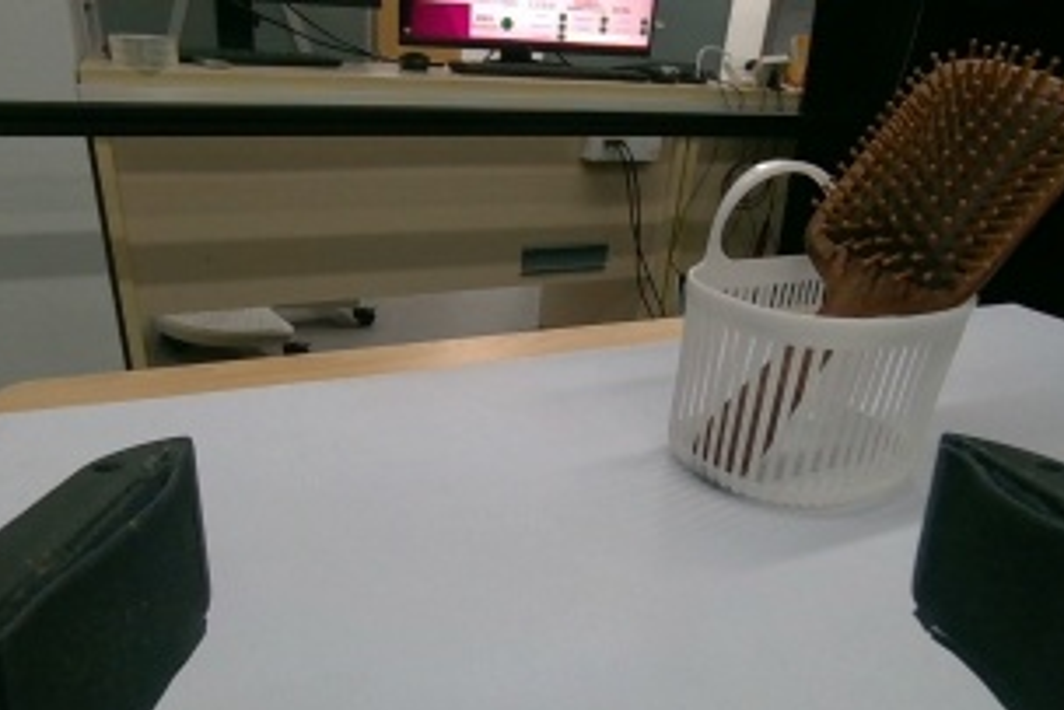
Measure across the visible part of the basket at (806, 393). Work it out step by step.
Physical size ≈ 12.1 cm
Edges: (687, 298), (938, 386)
Apparent size = √((938 - 687)² + (386 - 298)²) = 266 px
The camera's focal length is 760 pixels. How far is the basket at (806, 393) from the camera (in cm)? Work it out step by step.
Distance = focal length · physical size / apparent size = 760 · 12.1 / 266 = 34.6 cm
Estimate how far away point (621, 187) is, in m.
1.629
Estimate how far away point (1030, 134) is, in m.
0.323
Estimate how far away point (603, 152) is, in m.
1.565
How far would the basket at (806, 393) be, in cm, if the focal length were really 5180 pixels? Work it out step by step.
Distance = focal length · physical size / apparent size = 5180 · 12.1 / 266 = 235.6 cm
